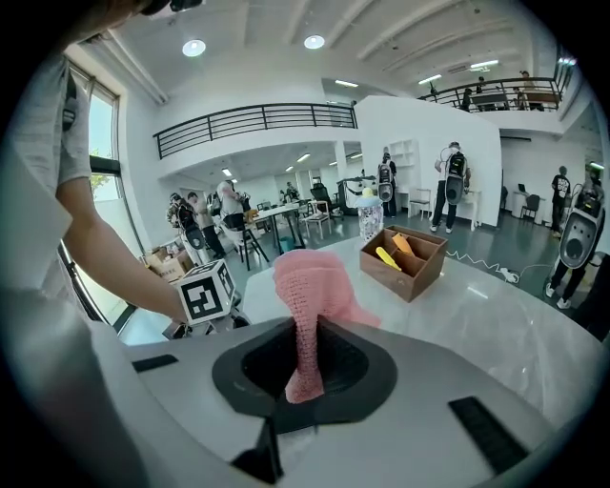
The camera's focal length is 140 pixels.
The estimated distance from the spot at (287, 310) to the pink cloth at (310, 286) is 0.312 m.
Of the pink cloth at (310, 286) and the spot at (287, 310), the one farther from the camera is the spot at (287, 310).
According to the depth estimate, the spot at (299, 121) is 3.465 m from the camera.
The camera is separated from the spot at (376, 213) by 0.488 m.
